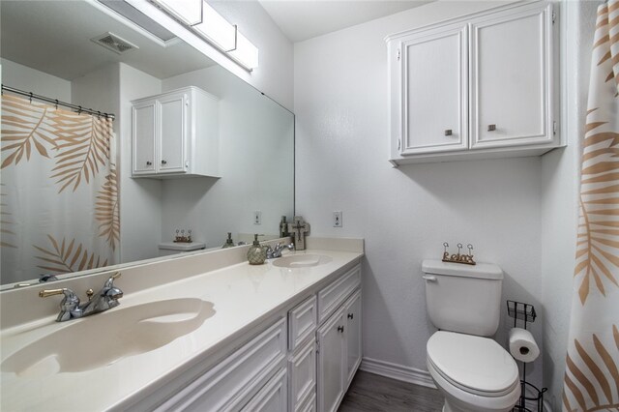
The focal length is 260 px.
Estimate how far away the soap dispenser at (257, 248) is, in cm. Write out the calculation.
Edges: (257, 233), (255, 265)
Actual size ≈ 18.2 cm
Size in pixels = sqrt((257 - 255)^2 + (265 - 233)^2) = 32 px
Depth = focal length * actual size / size in pixels = 260 * 18.2 / 32 = 147.9 cm
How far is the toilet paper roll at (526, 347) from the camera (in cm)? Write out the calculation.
Edges: (523, 328), (523, 362)
Actual size ≈ 16.7 cm
Size in pixels = 362 - 328 = 34 px
Depth = focal length * actual size / size in pixels = 260 * 16.7 / 34 = 127.7 cm
